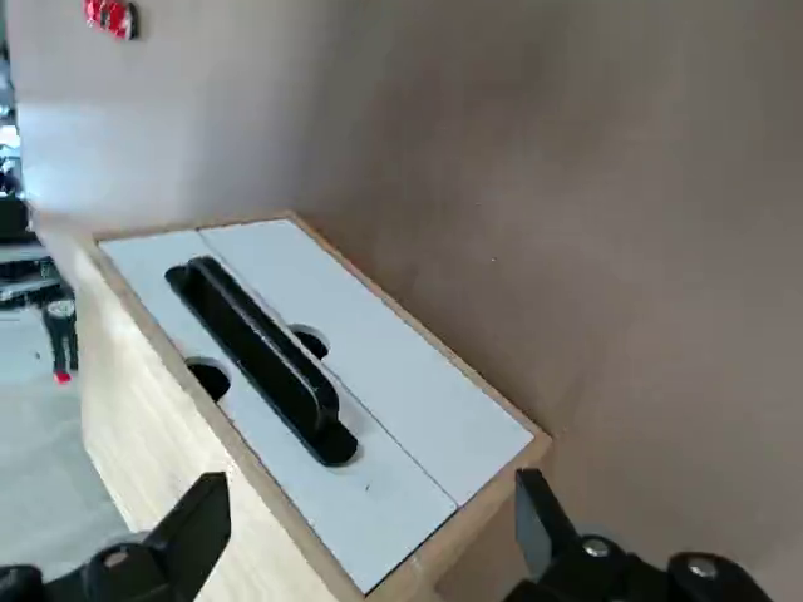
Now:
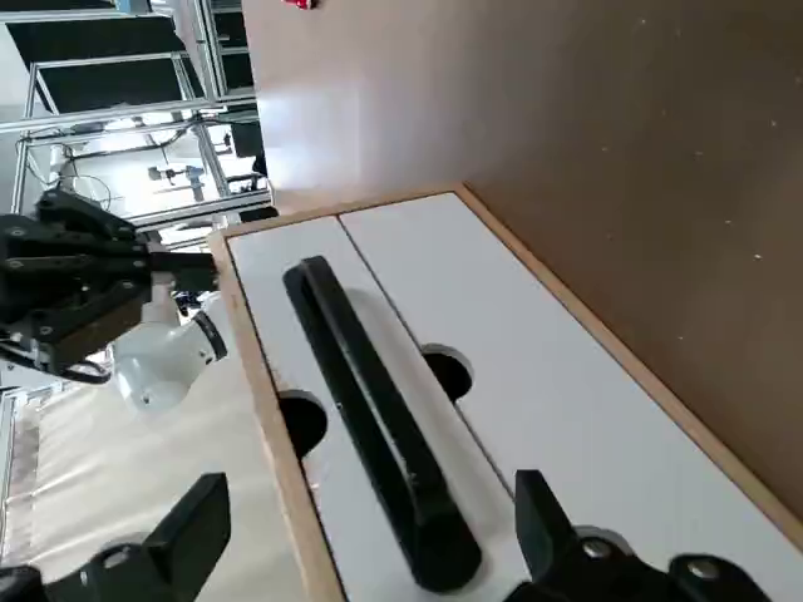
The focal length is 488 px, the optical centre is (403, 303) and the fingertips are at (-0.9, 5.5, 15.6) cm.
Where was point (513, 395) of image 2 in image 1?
[358, 355]
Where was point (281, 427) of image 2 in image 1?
[195, 380]
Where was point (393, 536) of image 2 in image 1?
[298, 439]
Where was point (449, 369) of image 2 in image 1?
[310, 342]
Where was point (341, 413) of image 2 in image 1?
[240, 368]
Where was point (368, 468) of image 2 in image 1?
[271, 401]
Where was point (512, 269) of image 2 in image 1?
[343, 275]
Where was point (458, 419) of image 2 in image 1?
[325, 370]
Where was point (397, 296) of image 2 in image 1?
[262, 291]
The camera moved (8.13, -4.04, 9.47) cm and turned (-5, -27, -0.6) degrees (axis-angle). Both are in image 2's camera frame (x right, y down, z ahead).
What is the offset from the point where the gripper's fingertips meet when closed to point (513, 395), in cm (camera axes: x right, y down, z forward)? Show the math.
Match in image 1: (358, 355)
Lens distortion: small
Corrected for the turn = (358, 355) rotated by (5, 27, 0.6) degrees = (597, 314)
Parallax in x = 597 - 513 = 84 px
Pixels from centre = 597 - 403 = 194 px
Depth = (focal length * move right - pixels from centre * move ahead) / parallax = (488 * 8.13 - 194 * 9.47) / 84 = (3967.44 - 1837.18) / 84 = 2130.26 / 84 = 25.4 cm
Right of the camera = (x - centre x) * depth / focal length = (513 - 403) * 25.4 / 488 = 5.7 cm
Down from the camera = (y - centre y) * depth / focal length = (395 - 303) * 25.4 / 488 = 4.8 cm
From the fingertips = (right, down, depth) - fingertips = (5.7, 4.8, 25.4) - (-0.9, 5.5, 15.6) = (6.6, -0.7, 9.8) cm
If I closed now, would that point be between the fingertips? no
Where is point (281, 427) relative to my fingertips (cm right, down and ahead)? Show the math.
Match in image 1: (195, 380)
Lens distortion: small
Corrected for the turn = (195, 380) rotated by (5, 27, 0.6) degrees = (437, 331)
Parallax in x = 437 - 281 = 156 px
Pixels from centre = 437 - 403 = 34 px
Depth = (focal length * move right - pixels from centre * move ahead) / parallax = (488 * 8.13 - 34 * 9.47) / 156 = (3967.44 - 321.98) / 156 = 3645.46 / 156 = 23.4 cm
Right of the camera = (x - centre x) * depth / focal length = (281 - 403) * 23.4 / 488 = -5.8 cm
Down from the camera = (y - centre y) * depth / focal length = (427 - 303) * 23.4 / 488 = 5.9 cm
From the fingertips = (right, down, depth) - fingertips = (-5.8, 5.9, 23.4) - (-0.9, 5.5, 15.6) = (-4.9, 0.4, 7.8) cm
If I closed now, would that point be between the fingertips? no
